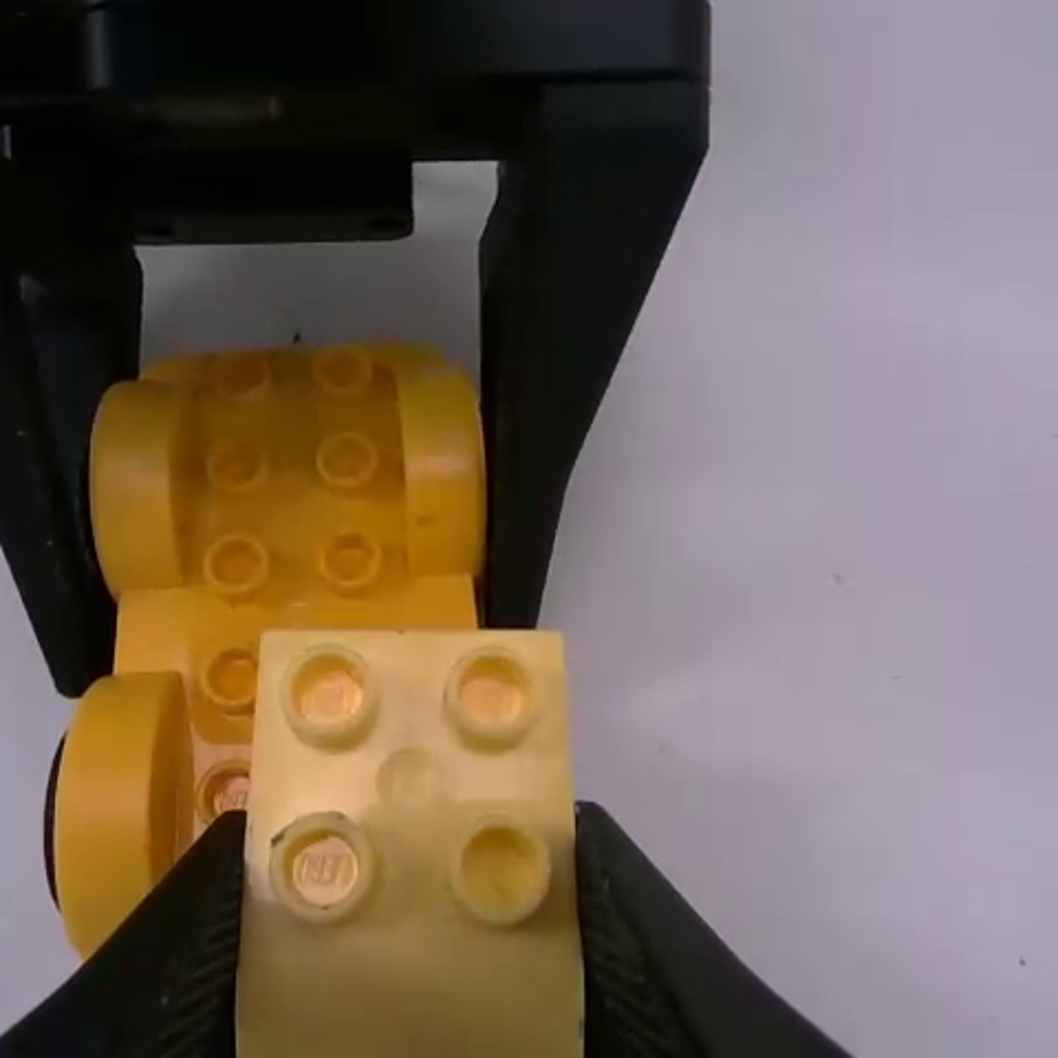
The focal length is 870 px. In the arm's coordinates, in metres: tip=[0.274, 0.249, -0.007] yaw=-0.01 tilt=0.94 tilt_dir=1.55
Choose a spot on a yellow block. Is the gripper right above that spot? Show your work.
Yellow block: at (411, 926)
Where the gripper would land: (408, 856)
Error right in the picture ≈ 0.000 m
Error up in the picture ≈ -0.008 m
Picture right, in the arm's axes = (cos(yaw), sin(yaw)) = (cos(-0.01), sin(-0.01)) = (1.000, -0.010)
Picture up, in the arm's axes = (-sin(yaw), cos(yaw)) = (0.010, 1.000)
Move = error right × picture right + error up × picture up = 0.000 × (1.000, -0.010) + (-0.008) × (0.010, 1.000) = (0.000, -0.008) m
Target = tip + move = (0.274, 0.249) + (0.000, -0.008) = (0.274, 0.241) m
Distance to move = √(0.000² + (-0.008)²) = 0.008 m
Lined up (within 0.02 m)? 0.008 < 0.02, so yes
